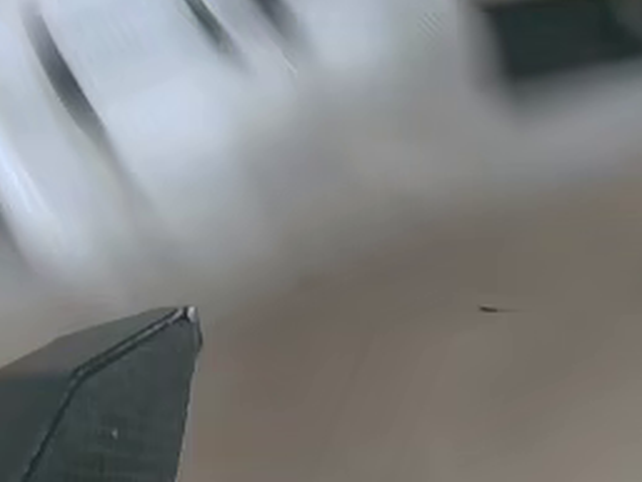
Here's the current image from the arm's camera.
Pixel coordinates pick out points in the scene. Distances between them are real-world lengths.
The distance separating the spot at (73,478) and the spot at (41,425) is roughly 0.5 cm.
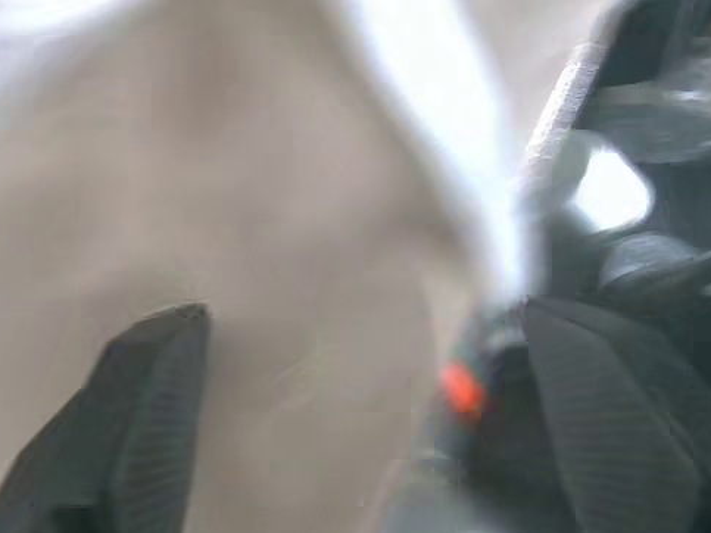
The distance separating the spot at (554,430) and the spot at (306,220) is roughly 5.9 cm.
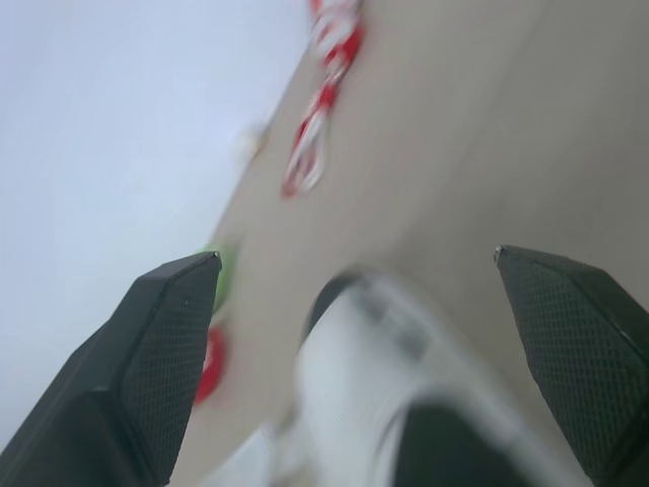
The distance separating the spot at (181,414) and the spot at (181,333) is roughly 1.5 cm.
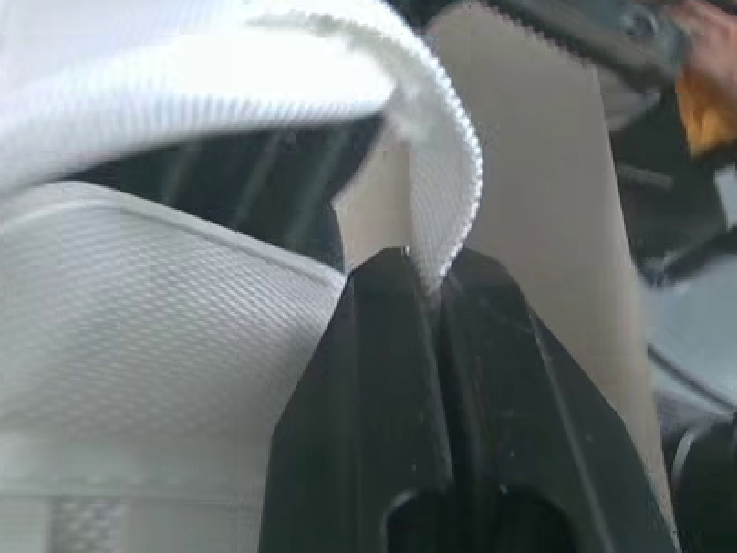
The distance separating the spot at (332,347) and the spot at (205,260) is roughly 2.4 cm.
